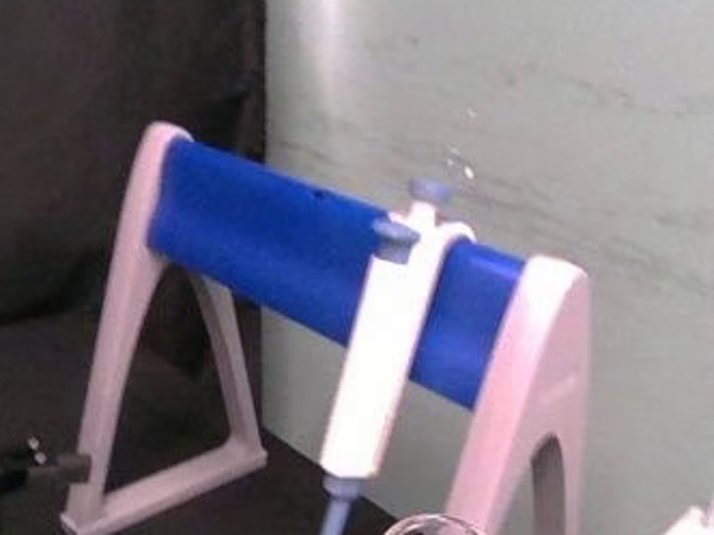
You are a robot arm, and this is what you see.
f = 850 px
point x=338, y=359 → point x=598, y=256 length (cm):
40.8
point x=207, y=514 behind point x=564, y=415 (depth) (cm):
22.8
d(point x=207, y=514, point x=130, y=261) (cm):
20.6
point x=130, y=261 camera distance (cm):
53.2
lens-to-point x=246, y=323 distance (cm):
103.0
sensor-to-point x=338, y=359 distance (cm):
109.8
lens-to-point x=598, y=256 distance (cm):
80.5
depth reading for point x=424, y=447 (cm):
104.3
